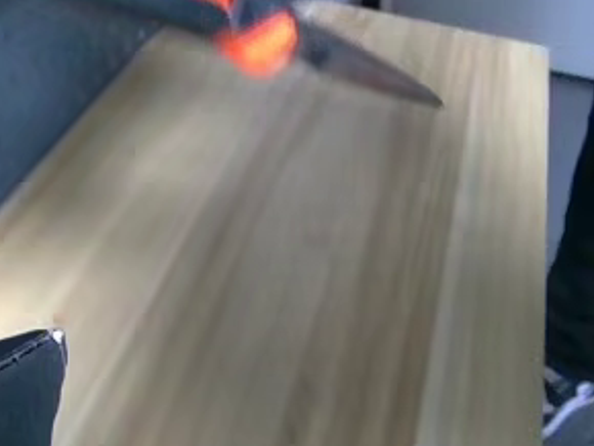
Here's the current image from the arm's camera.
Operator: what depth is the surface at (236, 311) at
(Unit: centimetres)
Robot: Around 38.2 cm.
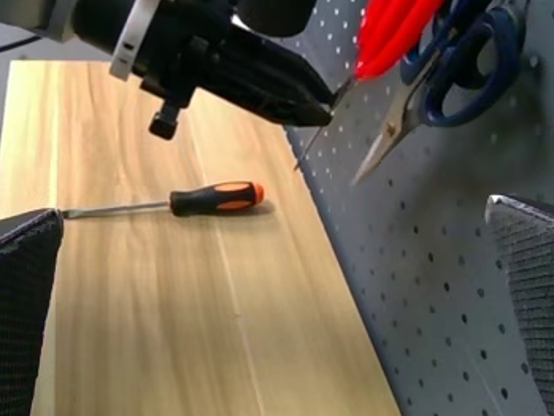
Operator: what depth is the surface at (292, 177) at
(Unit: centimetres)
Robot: Around 62.3 cm.
